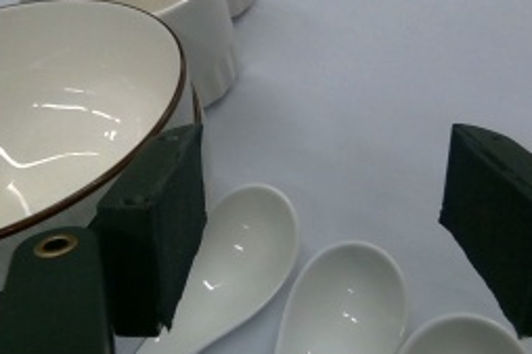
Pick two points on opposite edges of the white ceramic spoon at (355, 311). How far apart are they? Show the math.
True span ≈ 4.3 cm
Edges: (285, 311), (407, 311)
Apparent span = 407 - 285 = 122 px
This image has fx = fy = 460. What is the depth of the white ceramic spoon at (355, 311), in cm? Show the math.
Depth = focal length * true span / apparent span = 460 * 4.3 / 122 = 16.2 cm
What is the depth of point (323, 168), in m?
0.214
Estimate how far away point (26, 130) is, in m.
0.173
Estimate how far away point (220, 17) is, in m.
0.212
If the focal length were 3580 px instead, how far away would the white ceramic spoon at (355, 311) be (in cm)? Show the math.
Depth = focal length * true span / apparent span = 3580 * 4.3 / 122 = 126.2 cm
